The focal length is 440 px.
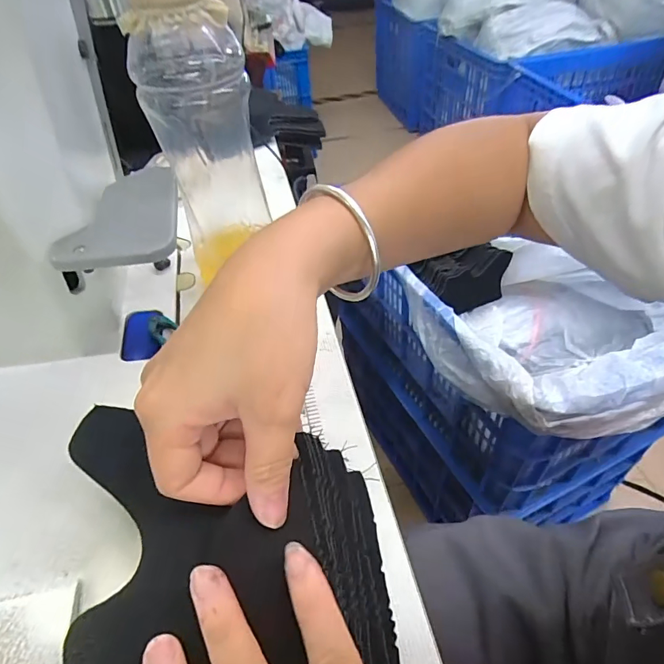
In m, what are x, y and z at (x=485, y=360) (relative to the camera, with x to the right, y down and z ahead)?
(0.182, 0.034, 0.527)

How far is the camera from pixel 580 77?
1.606 metres

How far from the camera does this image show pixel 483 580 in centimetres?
33.7

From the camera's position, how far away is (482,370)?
0.534 metres

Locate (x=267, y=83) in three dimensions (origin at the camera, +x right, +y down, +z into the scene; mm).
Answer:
(-272, -1054, 1875)

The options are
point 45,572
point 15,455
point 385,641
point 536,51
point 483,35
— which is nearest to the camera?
point 385,641

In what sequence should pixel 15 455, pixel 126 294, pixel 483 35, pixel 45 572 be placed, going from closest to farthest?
pixel 45 572 → pixel 15 455 → pixel 126 294 → pixel 483 35

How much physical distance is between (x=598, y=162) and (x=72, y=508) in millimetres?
331

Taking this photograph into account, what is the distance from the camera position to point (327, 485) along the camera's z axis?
0.732 feet

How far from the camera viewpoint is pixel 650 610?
0.218 m

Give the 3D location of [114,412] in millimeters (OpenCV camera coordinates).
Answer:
(-113, 42, 230)

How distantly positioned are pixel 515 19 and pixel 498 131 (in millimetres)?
1805

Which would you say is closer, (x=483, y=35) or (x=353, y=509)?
(x=353, y=509)

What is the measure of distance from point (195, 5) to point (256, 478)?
24.4cm

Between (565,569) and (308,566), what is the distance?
279 millimetres

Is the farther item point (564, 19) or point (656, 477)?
point (564, 19)

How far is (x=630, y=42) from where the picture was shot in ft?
5.200

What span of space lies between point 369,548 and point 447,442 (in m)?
0.575

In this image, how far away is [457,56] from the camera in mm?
1872

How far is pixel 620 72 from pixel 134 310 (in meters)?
1.972

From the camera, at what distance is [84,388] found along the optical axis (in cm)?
29.4

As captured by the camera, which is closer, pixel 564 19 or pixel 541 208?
pixel 541 208

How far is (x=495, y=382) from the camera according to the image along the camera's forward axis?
514 mm
